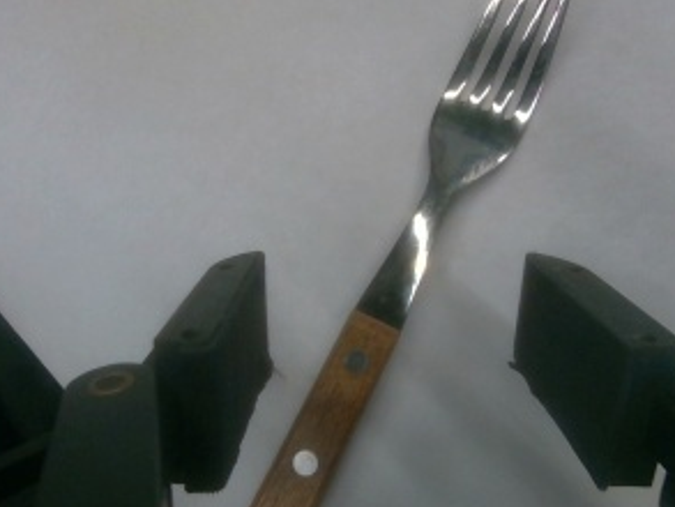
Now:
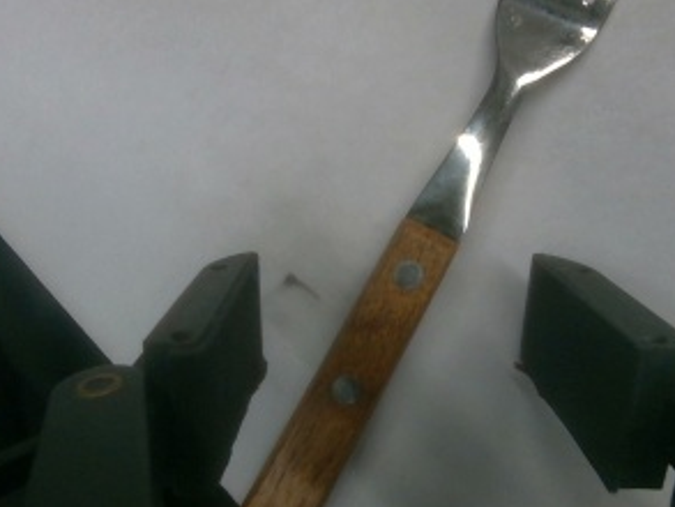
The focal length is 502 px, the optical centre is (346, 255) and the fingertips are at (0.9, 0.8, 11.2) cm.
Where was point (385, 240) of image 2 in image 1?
[339, 328]
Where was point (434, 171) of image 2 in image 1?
[379, 268]
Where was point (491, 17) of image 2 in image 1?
[427, 133]
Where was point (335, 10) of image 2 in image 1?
[296, 128]
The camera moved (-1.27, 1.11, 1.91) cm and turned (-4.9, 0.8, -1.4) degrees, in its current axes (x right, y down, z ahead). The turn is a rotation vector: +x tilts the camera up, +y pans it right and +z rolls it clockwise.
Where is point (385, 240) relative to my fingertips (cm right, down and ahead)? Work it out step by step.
Match in image 1: (339, 328)
Lens distortion: small
Without the rotation = (339, 328) rotated by (4.9, -0.8, 1.4) degrees = (331, 284)
Shift in x = 331 - 385 = -54 px
Pixels from centre = 331 - 346 = -15 px
Depth = (focal length · move right - pixels from centre · move ahead) / shift = (502 · (-1.27) - (-15) · 1.91) / (-54) = (-637.54 - (-28.65)) / (-54) = -608.89 / (-54) = 11.3 cm
Right of the camera = (x - centre x) · depth / focal length = (385 - 346) · 11.3 / 502 = 0.9 cm
Down from the camera = (y - centre y) · depth / focal length = (240 - 255) · 11.3 / 502 = -0.3 cm
Offset = (right, down, depth) - fingertips = (0.9, -0.3, 11.3) - (0.9, 0.8, 11.2) = (0.0, -1.1, 0.1) cm
Between the fingers? maybe
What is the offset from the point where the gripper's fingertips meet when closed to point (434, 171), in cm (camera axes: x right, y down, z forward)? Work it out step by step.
Match in image 1: (379, 268)
Lens distortion: small
Without the rotation = (379, 268) rotated by (4.9, -0.8, 1.4) degrees = (372, 226)
Shift in x = 372 - 434 = -62 px
Pixels from centre = 372 - 346 = 26 px
Depth = (focal length · move right - pixels from centre · move ahead) / shift = (502 · (-1.27) - 26 · 1.91) / (-62) = (-637.54 - 49.66) / (-62) = -687.2 / (-62) = 11.1 cm
Right of the camera = (x - centre x) · depth / focal length = (434 - 346) · 11.1 / 502 = 1.9 cm
Down from the camera = (y - centre y) · depth / focal length = (171 - 255) · 11.1 / 502 = -1.9 cm
Offset = (right, down, depth) - fingertips = (1.9, -1.9, 11.1) - (0.9, 0.8, 11.2) = (1.0, -2.7, -0.1) cm
Between the fingers? no
